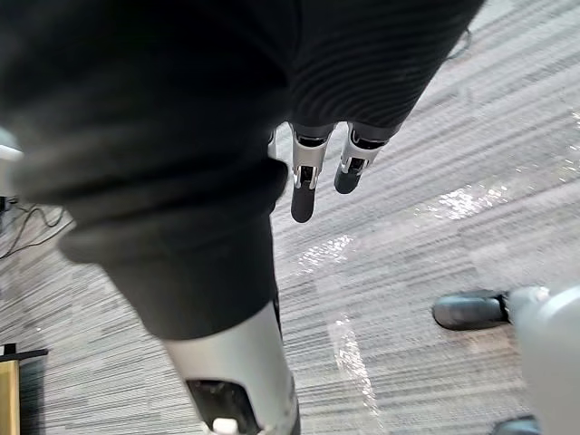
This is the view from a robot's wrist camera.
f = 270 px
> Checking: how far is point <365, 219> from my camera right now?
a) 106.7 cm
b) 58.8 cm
b
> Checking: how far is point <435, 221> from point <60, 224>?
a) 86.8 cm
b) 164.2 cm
b
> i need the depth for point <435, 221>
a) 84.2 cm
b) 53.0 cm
b
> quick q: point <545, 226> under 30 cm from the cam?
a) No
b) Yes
a
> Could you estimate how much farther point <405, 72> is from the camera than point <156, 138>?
2.7 cm
